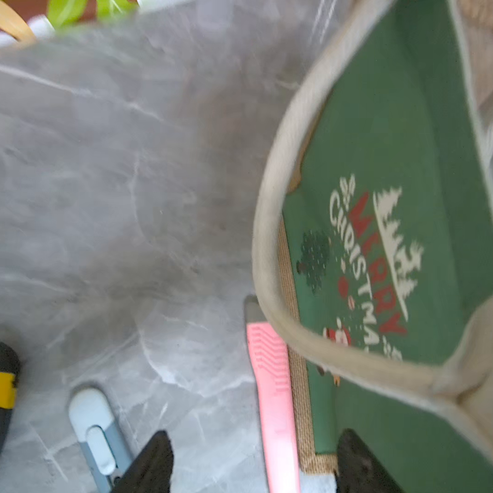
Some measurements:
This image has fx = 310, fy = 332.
<question>If crop_x is updated from the small grey-blue cutter at pixel column 98, row 430's center x to the slim pink cutter at pixel column 275, row 422's center x, does the crop move toward the right or left?</question>
<answer>right</answer>
<question>When the slim pink cutter at pixel column 275, row 422 and the small grey-blue cutter at pixel column 98, row 430 are slid together sideways, which edge of the slim pink cutter at pixel column 275, row 422 makes contact, left or right?</question>
<answer>left</answer>
